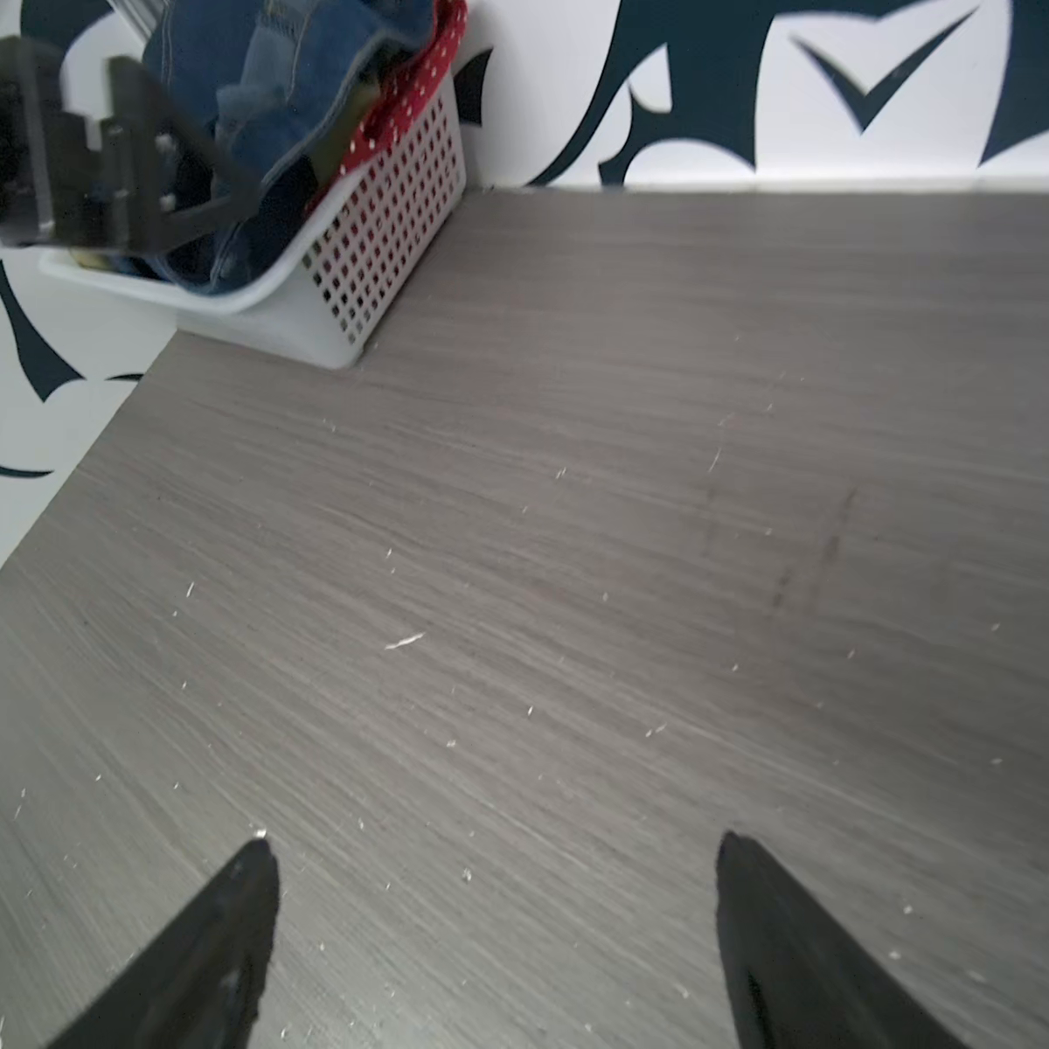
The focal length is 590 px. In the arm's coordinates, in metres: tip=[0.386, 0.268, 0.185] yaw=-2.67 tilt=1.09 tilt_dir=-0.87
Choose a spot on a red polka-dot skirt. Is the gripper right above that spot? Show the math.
Red polka-dot skirt: pixel (417, 81)
Going straight down, the gripper lands at: (671, 905)
Gap right in the image ≈ -0.064 m
Gap up in the image ≈ 0.407 m
Image right, in the arm's axes = (cos(yaw), sin(yaw)) = (cos(-2.67), sin(-2.67)) = (-0.891, -0.454)
Image up, in the arm's axes = (-sin(yaw), cos(yaw)) = (0.454, -0.891)
Move = gap right * image right + gap up * image up = -0.064 * (-0.891, -0.454) + 0.407 * (0.454, -0.891) = (0.242, -0.334) m
Goal = tip + move = (0.386, 0.268) + (0.242, -0.334) = (0.628, -0.066) m
Length of the move = sqrt(0.242^2 + (-0.334)^2) = 0.412 m
Lined up (within 0.02 m)? 0.412 >= 0.02, so no
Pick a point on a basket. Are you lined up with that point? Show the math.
Basket: pixel (391, 228)
Going straight down, the gripper lands at: (671, 905)
Gap right in the image ≈ -0.121 m
Gap up in the image ≈ 0.390 m
Image right, in the arm's axes = (cos(yaw), sin(yaw)) = (cos(-2.67), sin(-2.67)) = (-0.891, -0.454)
Image up, in the arm's axes = (-sin(yaw), cos(yaw)) = (0.454, -0.891)
Move = gap right * image right + gap up * image up = -0.121 * (-0.891, -0.454) + 0.390 * (0.454, -0.891) = (0.285, -0.293) m
Goal = tip + move = (0.386, 0.268) + (0.285, -0.293) = (0.671, -0.025) m
Length of the move = sqrt(0.285^2 + (-0.293)^2) = 0.409 m
Lined up (within 0.02 m)? 0.409 >= 0.02, so no
